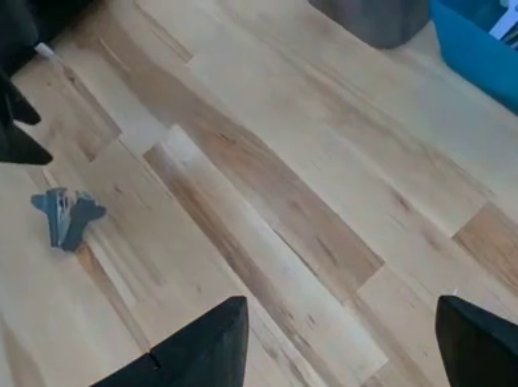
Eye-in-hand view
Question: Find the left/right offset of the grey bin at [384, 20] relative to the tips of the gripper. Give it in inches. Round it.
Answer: right: 2

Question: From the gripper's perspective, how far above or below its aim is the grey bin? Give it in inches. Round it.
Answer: up: 4

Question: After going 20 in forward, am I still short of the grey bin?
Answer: no

